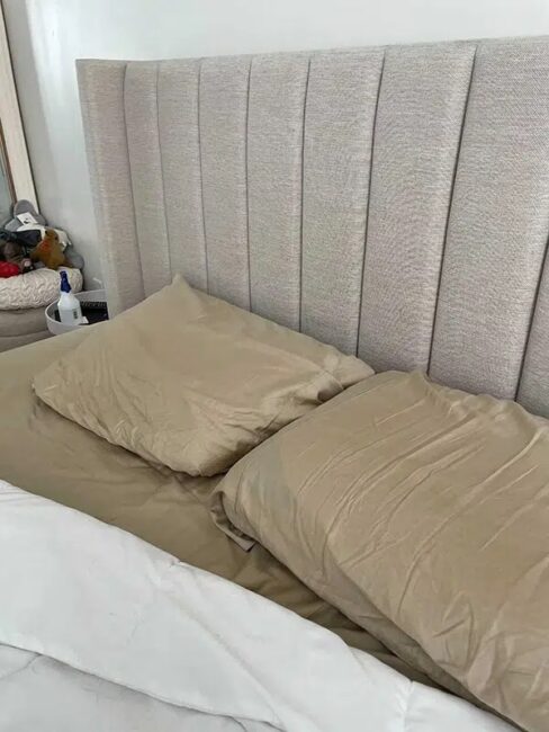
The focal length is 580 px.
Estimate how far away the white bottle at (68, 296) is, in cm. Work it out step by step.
Edge pixels: (62, 269), (72, 327)
Physical size ≈ 19.5 cm
Size in the image = √((72 - 62)² + (327 - 269)²) = 59 px
Distance = focal length · physical size / size in the image = 580 · 19.5 / 59 = 191.7 cm
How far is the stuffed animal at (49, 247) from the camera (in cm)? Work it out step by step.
Edge pixels: (49, 228), (49, 269)
Physical size ≈ 16.0 cm
Size in the image = 269 - 228 = 41 px
Distance = focal length · physical size / size in the image = 580 · 16.0 / 41 = 226.3 cm
